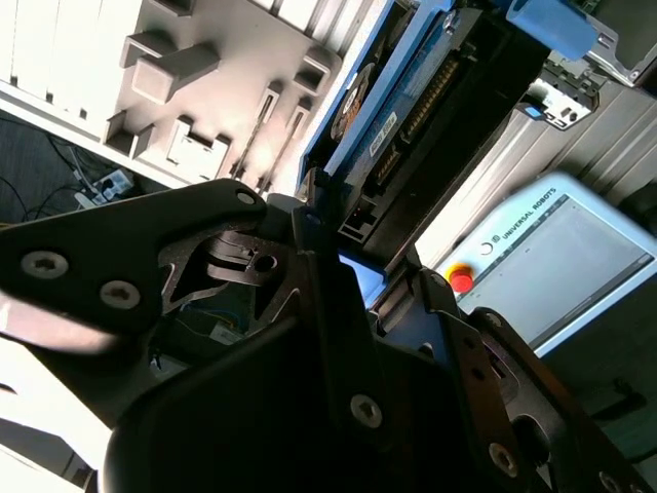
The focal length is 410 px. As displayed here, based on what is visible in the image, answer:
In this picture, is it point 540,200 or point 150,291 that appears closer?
point 150,291

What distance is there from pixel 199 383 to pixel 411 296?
0.076 metres

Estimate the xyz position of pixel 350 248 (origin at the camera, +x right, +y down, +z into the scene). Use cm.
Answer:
(0.8, 0.1, 13.5)

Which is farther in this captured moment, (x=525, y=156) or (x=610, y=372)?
(x=610, y=372)

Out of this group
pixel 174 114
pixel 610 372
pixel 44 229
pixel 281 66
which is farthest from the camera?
pixel 610 372

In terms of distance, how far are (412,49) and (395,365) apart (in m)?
0.100

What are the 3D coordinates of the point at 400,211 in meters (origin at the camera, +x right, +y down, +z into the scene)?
(0.023, -0.010, 0.128)

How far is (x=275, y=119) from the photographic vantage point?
457 millimetres

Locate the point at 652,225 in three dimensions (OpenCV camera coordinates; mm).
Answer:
(389, -22, 481)

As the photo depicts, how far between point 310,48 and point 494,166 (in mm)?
252

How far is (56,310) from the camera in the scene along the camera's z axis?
61 mm

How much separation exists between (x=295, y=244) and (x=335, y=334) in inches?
1.27

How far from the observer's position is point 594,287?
0.530m

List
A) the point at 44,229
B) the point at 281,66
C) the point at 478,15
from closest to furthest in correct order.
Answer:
the point at 44,229 < the point at 478,15 < the point at 281,66

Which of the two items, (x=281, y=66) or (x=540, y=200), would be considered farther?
(x=540, y=200)

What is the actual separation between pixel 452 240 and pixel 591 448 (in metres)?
0.467

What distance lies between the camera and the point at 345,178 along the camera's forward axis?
14.7 centimetres

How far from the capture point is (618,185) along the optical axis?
48.6cm

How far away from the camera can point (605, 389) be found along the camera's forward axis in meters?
1.775

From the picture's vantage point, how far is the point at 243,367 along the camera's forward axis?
0.071 meters

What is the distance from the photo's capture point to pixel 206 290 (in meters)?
0.109

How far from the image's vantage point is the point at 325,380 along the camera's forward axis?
0.070m

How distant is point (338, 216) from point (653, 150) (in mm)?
503
